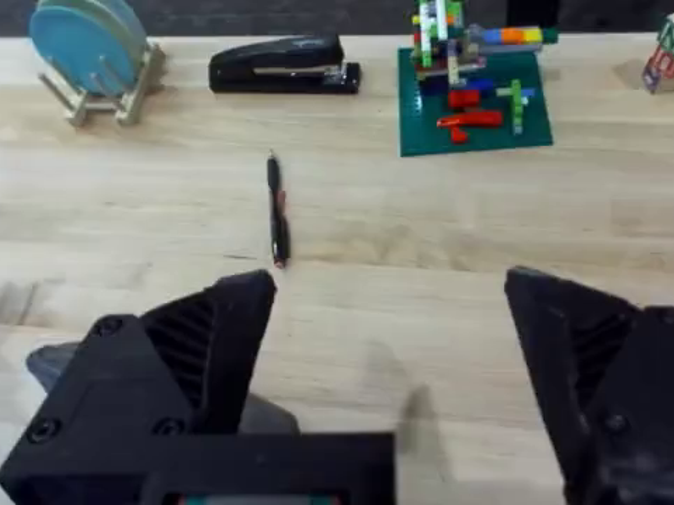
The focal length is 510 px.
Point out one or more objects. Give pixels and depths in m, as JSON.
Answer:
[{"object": "black pen", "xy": [275, 211], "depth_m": 0.542}]

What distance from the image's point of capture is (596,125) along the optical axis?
515 mm

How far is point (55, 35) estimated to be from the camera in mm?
601

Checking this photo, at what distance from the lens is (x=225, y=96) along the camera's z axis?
639 millimetres

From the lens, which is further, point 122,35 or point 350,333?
point 122,35

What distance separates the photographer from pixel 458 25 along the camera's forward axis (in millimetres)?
480

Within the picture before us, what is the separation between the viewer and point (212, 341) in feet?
0.487

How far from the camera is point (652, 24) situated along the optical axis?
1642 millimetres

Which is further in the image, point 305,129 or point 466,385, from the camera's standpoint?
point 305,129

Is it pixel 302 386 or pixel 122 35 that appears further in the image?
pixel 122 35

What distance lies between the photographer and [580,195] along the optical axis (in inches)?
19.05

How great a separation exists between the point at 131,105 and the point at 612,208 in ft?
1.820

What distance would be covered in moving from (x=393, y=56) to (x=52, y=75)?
45.7cm

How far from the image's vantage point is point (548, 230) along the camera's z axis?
0.475 m

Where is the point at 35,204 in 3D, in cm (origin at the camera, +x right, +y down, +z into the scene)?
(-34.2, -5.6, 62.2)

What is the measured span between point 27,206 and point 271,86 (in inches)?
12.25

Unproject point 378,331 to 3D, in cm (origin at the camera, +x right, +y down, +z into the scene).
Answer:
(3.8, 7.3, 46.9)

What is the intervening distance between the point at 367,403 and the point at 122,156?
411mm
